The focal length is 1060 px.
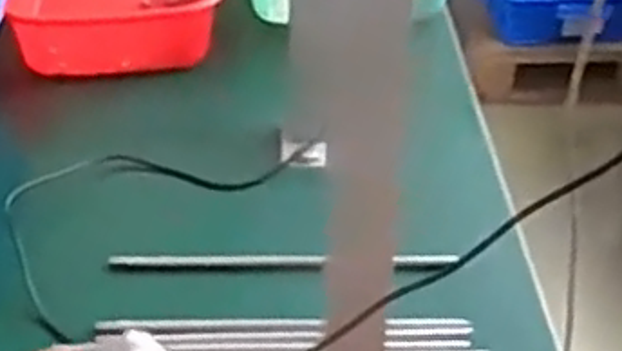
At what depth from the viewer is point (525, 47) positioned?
7.489ft

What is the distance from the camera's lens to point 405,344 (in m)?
0.671

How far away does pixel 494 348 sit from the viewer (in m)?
0.688

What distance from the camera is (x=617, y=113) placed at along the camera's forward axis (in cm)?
228.1

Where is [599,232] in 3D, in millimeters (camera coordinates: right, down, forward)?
(662, 129, 2557)

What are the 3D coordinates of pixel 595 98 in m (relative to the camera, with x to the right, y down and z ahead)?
(0.598, -0.165, 2.320)

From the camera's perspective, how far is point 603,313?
2.419m

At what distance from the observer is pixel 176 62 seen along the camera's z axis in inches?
37.59

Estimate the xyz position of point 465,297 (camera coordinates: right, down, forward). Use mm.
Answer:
(100, 79, 713)

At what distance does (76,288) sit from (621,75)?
1770 millimetres

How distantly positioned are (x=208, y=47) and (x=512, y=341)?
419 millimetres

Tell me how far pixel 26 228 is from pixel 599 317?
1879 mm

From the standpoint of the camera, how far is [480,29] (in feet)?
7.591

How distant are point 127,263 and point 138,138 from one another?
0.645ft

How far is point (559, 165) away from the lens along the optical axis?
2330 millimetres

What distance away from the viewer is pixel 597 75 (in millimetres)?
2335

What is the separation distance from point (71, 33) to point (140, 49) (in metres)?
0.063
